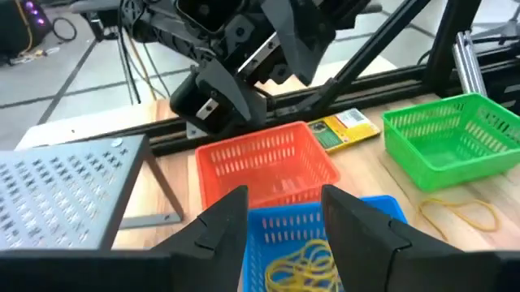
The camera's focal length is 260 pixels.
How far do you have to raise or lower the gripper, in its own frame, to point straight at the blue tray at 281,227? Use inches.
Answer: Down: 4.7 in.
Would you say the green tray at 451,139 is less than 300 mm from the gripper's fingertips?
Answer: No.
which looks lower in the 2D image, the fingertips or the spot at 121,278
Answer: The spot at 121,278.
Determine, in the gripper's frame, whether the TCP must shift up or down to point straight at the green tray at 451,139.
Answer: Down.
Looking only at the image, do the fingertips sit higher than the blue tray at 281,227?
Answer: Yes.
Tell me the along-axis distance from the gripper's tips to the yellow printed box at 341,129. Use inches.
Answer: 12.0 in.
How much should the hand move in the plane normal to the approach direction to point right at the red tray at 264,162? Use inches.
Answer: Left: 0.3 in; down: 3.7 in.
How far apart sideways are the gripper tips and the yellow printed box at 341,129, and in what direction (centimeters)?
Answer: Right: 11.4 cm.
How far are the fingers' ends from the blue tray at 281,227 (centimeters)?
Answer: 18.1 cm.
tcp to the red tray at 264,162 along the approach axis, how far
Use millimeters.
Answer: 256 mm.
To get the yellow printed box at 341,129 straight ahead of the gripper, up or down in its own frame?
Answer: Down.
